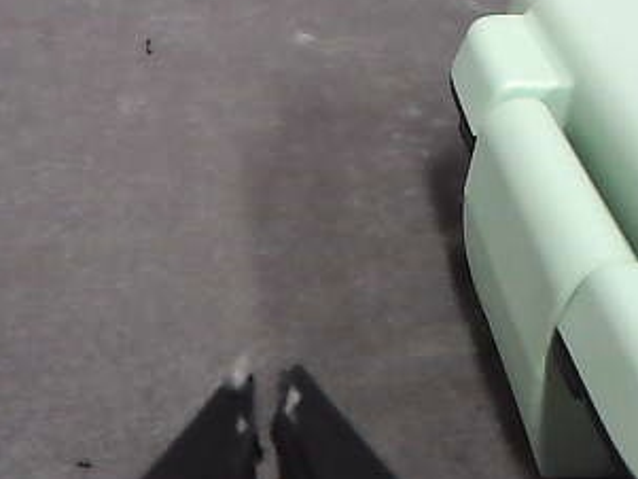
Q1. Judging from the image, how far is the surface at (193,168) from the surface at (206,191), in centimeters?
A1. 1.6 centimeters

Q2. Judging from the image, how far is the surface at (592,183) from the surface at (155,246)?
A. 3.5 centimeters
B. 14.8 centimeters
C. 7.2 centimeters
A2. B.

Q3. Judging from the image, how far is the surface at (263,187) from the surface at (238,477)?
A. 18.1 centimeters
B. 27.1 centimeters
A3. B.

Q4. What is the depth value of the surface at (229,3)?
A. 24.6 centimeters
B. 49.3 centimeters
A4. B.

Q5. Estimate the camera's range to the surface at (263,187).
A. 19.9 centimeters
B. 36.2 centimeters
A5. B.

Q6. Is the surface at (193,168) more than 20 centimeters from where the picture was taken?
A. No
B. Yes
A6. B.

